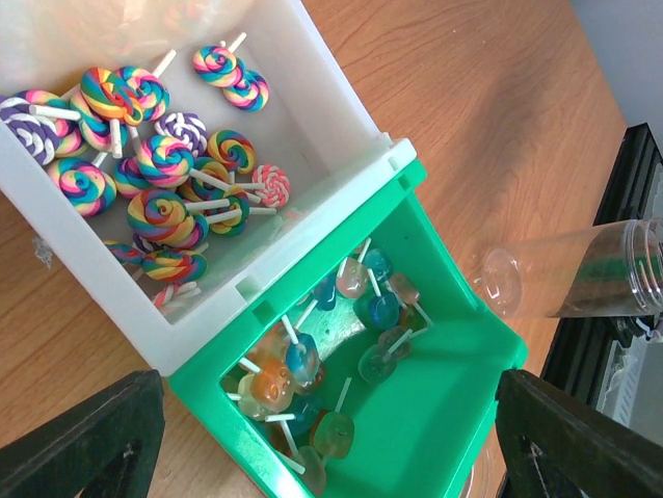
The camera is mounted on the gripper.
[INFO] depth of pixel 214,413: 0.118 m
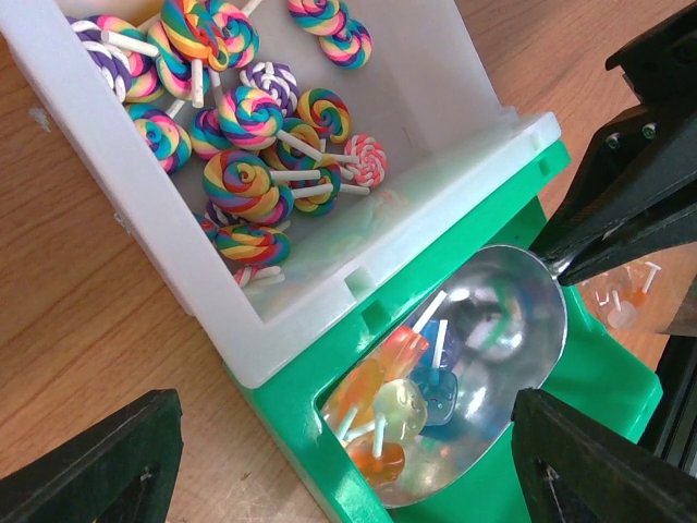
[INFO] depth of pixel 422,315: 0.165 m
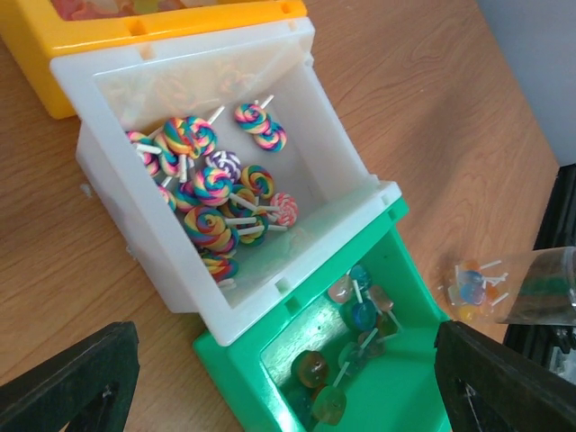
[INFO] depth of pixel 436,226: 0.370 m
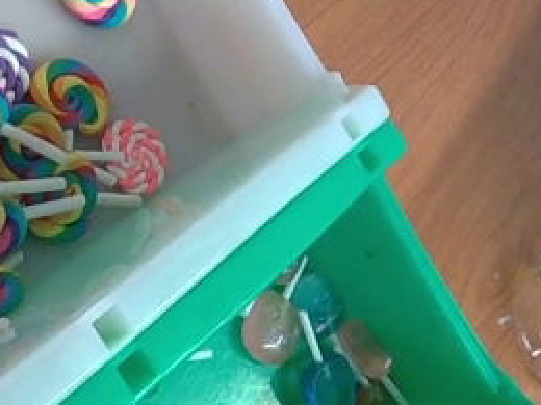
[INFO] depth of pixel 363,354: 0.287 m
